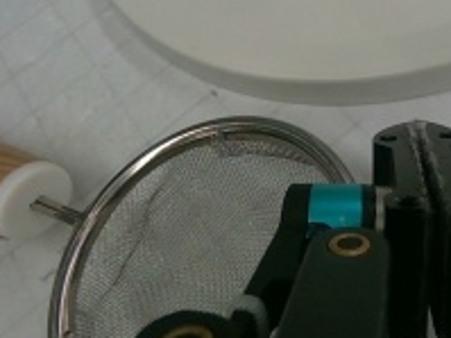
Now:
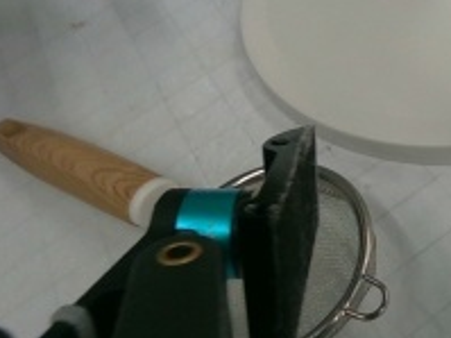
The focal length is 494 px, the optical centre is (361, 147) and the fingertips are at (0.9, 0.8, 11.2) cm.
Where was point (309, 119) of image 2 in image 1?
[187, 57]
